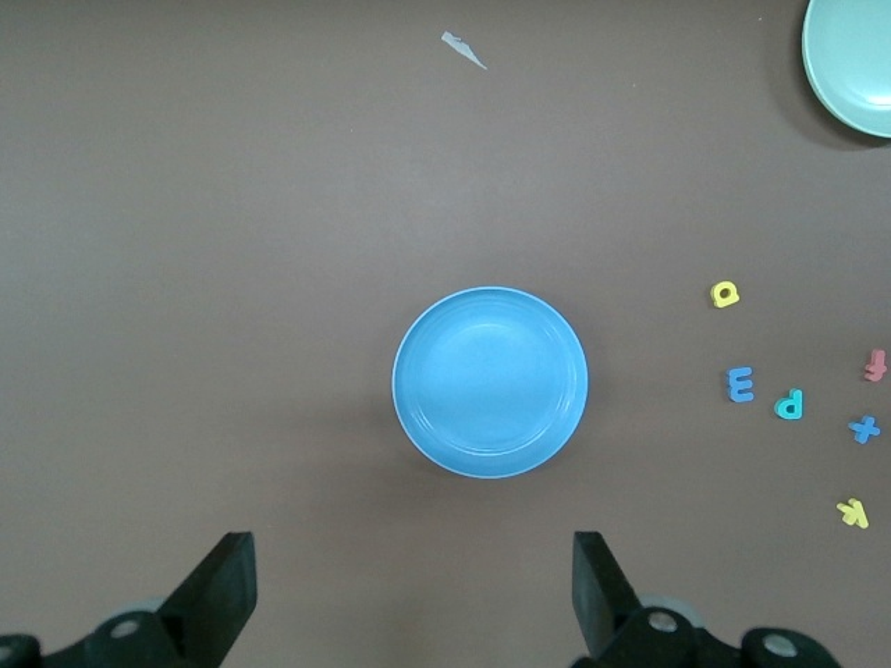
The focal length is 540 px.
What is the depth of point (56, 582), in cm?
59.2
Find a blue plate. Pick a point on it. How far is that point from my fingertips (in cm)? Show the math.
Where the fingertips would meet: at (415, 544), depth ≈ 16.4 cm
Blue plate: at (490, 369), depth ≈ 55.9 cm
Forward = object depth − fingertip depth = 55.9 − 16.4 = 39.5 cm
Right of the fingertips ≈ 5.3 cm
Down from the fingertips ≈ -3.2 cm
Straight-line distance = √(forward² + right² + down²) = √(39.5² + 5.3² + (-3.2)²) = 40.0 cm
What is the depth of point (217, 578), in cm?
12.5
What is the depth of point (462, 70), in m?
0.531
